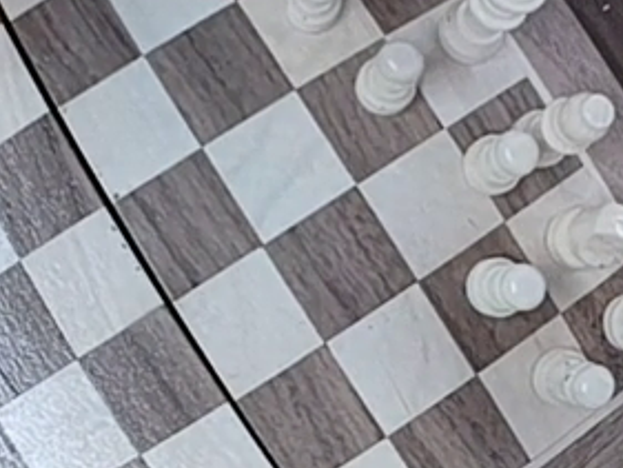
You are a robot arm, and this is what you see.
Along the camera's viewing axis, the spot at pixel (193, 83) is 19.9 cm out.
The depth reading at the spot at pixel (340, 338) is 19.8 cm.
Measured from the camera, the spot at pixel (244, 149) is 19.9 cm away.
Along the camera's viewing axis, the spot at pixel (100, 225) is 19.5 cm out.
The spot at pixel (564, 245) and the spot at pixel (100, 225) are 12.4 cm apart.
